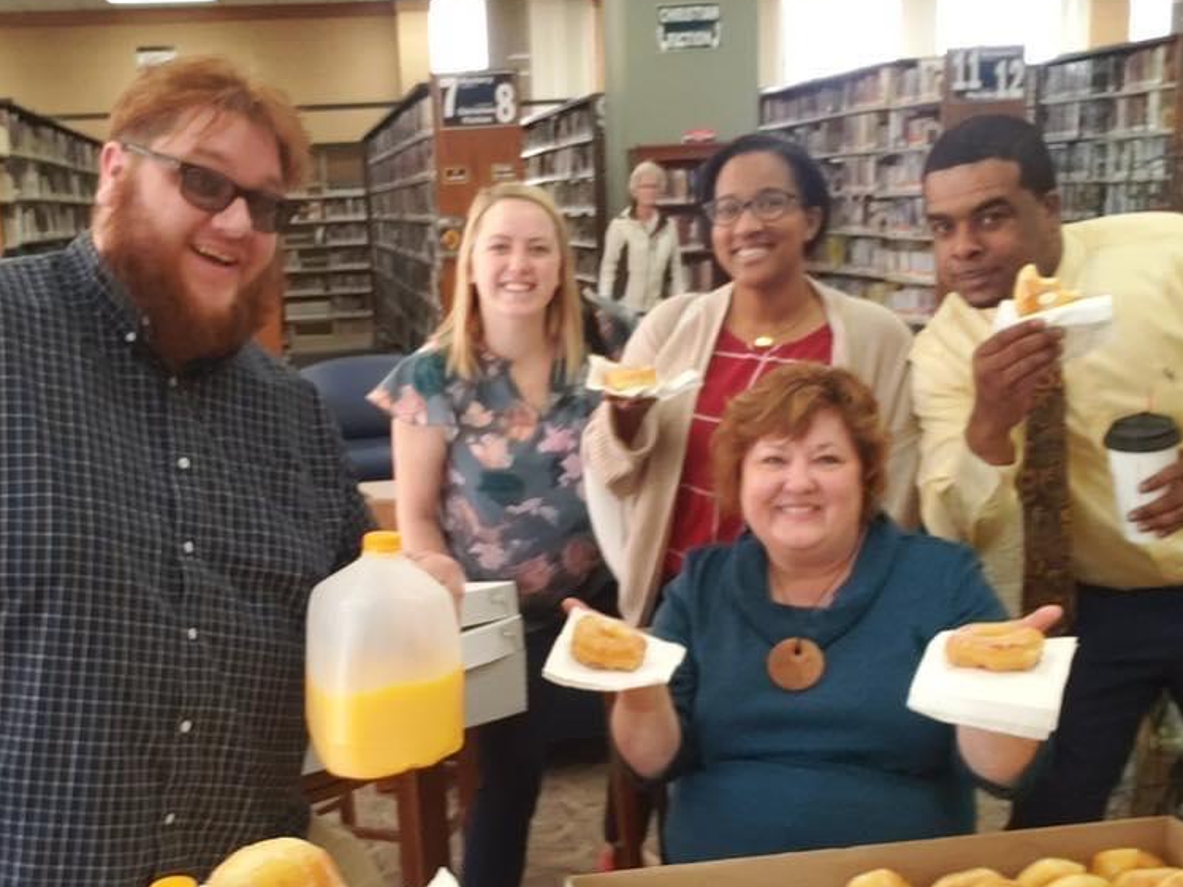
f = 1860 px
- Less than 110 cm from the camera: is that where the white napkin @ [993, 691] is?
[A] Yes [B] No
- B
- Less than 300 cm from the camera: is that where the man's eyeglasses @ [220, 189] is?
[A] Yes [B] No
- A
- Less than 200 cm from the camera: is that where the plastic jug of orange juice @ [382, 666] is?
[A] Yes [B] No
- A
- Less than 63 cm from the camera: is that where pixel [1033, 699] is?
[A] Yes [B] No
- B
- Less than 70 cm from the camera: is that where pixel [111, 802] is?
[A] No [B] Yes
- A
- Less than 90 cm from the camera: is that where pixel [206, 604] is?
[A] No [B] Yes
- A
